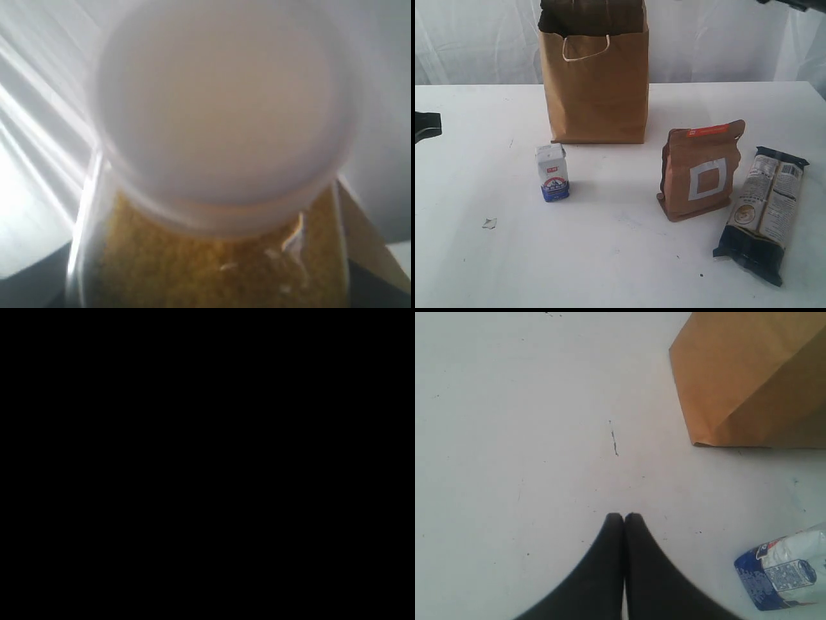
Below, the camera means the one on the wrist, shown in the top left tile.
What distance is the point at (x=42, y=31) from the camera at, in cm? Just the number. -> 75.9
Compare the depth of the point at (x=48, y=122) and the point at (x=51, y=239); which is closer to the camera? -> point at (x=48, y=122)
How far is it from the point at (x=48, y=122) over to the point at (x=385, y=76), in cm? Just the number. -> 84.4
